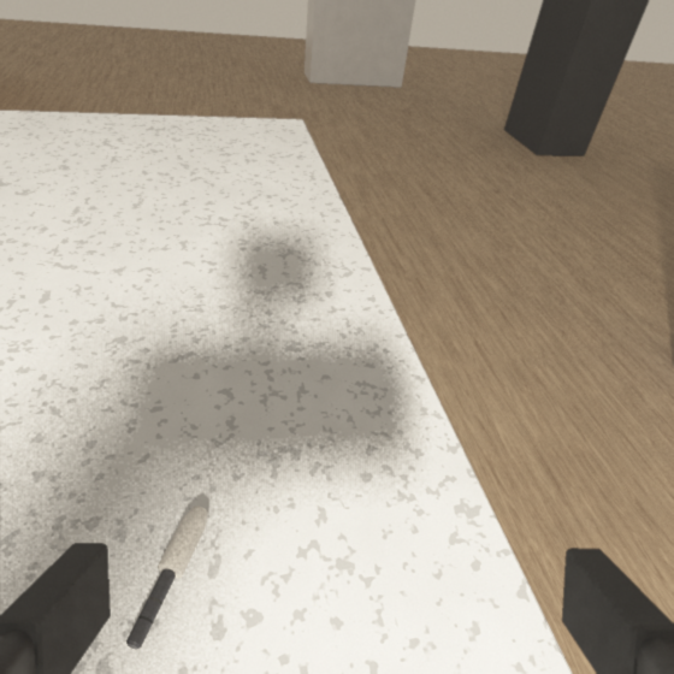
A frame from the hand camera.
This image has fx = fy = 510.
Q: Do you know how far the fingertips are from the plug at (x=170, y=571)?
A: From the end effector fingertips to the plug at (x=170, y=571) it is 14.0 cm.
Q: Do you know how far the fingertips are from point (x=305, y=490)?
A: From the end effector fingertips to point (x=305, y=490) it is 16.0 cm.
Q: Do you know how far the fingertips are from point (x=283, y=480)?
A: From the end effector fingertips to point (x=283, y=480) it is 16.4 cm.
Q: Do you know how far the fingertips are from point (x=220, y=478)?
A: From the end effector fingertips to point (x=220, y=478) it is 17.0 cm.
